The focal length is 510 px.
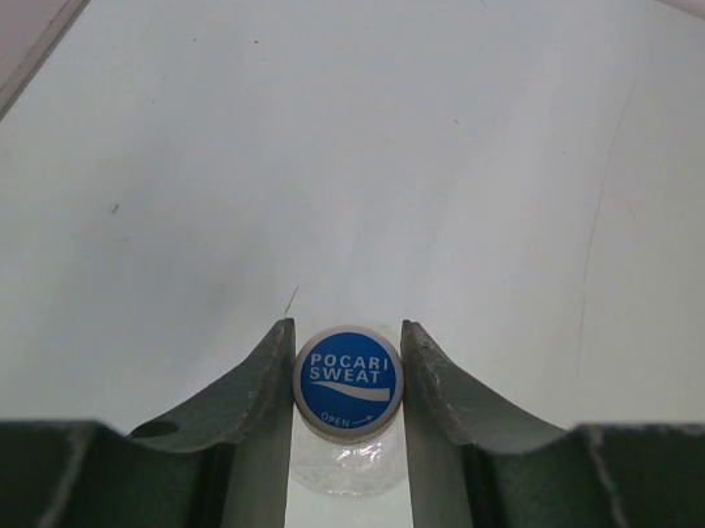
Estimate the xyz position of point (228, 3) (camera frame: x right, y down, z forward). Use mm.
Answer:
(-98, -206, 406)

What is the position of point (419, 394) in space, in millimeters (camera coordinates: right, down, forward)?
(13, 26, 100)

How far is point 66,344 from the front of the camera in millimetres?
321

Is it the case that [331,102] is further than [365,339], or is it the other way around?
[331,102]

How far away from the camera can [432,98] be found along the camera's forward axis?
1.312ft

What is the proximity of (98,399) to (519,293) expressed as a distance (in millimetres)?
287

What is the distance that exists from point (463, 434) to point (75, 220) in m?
0.344

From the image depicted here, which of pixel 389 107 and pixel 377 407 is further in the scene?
pixel 389 107

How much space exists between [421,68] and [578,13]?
155 millimetres

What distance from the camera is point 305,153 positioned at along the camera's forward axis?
14.78 inches

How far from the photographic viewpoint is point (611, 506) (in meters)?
0.031

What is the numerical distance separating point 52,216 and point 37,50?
142 millimetres

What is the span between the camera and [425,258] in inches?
14.24

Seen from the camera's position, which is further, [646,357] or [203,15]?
[203,15]

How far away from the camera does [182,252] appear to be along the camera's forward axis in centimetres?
34.5

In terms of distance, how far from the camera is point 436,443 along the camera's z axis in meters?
0.078

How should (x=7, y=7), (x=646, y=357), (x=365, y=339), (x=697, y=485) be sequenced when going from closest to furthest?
(x=697, y=485) → (x=365, y=339) → (x=646, y=357) → (x=7, y=7)

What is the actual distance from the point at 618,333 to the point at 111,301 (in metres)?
0.348

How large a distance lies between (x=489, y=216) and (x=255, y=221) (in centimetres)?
16.9

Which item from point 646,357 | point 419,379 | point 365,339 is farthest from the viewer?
point 646,357

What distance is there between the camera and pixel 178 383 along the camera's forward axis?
0.321 meters

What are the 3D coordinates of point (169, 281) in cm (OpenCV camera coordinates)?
(-12.1, 1.2, 33.9)

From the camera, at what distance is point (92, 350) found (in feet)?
1.056
